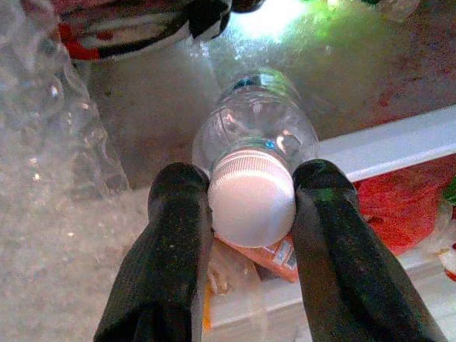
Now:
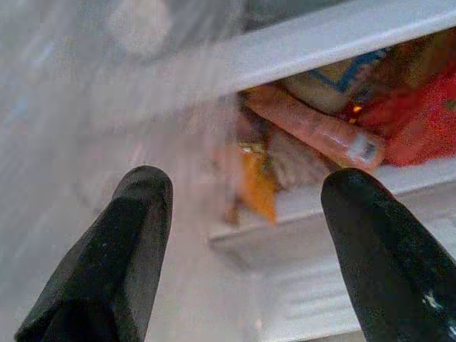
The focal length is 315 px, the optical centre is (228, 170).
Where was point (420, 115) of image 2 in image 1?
hidden
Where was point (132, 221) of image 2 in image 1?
on the gripper
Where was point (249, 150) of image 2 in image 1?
hidden
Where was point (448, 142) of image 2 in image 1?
hidden
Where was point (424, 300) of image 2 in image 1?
on the gripper
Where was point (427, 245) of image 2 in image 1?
on the gripper
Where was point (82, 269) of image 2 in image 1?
on the gripper
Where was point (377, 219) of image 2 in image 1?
on the gripper
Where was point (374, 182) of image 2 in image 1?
on the gripper
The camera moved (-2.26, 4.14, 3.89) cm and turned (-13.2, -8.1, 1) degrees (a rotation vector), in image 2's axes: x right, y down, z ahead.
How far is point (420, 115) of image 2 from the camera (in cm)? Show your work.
Match in image 1: hidden, so can't triangulate
Estimated depth ≈ 34.5 cm
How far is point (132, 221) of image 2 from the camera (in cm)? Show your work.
Match in image 1: it moves with the camera, so can't triangulate
Estimated depth ≈ 6.9 cm
